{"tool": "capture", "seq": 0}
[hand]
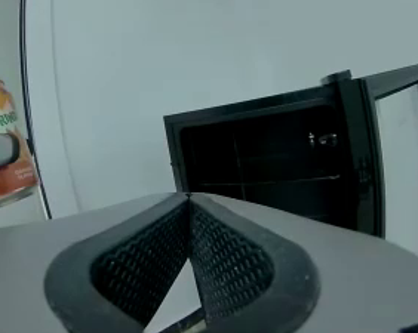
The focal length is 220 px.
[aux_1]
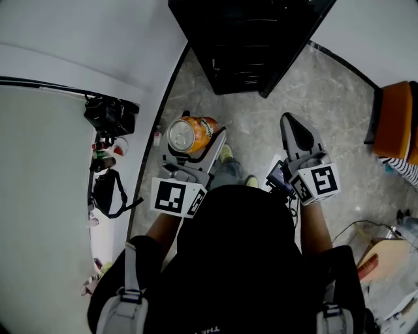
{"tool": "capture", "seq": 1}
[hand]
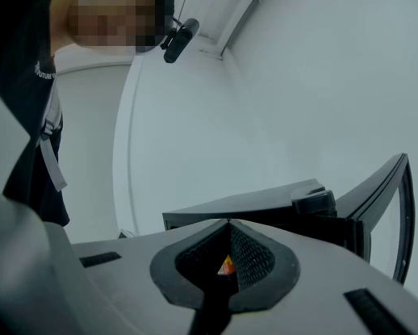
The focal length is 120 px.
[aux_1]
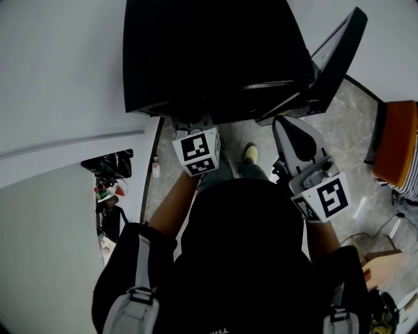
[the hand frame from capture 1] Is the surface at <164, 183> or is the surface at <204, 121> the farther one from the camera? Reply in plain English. It would be the surface at <204, 121>.
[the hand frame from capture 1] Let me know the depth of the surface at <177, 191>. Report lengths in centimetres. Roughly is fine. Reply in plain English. 75 centimeters from the camera.
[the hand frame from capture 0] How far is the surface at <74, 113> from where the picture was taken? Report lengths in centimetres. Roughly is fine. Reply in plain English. About 69 centimeters from the camera.
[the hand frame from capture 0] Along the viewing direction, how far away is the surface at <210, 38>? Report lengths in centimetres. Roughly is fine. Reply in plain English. 103 centimeters.
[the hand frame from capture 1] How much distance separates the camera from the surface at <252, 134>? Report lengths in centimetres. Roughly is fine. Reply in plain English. Close to 99 centimeters.
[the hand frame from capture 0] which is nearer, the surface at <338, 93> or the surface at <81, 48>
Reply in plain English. The surface at <338, 93>, I think.
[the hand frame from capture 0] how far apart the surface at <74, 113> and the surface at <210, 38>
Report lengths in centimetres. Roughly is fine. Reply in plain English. It's about 76 centimeters.
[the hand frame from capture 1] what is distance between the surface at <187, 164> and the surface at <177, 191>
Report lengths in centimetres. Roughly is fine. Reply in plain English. Around 19 centimeters.
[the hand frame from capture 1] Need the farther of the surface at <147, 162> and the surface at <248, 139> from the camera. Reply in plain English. The surface at <248, 139>.
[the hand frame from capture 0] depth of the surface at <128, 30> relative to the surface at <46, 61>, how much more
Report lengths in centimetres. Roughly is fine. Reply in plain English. About 17 centimeters.
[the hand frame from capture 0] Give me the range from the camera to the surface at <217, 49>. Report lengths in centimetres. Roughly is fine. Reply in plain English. It's 106 centimeters away.
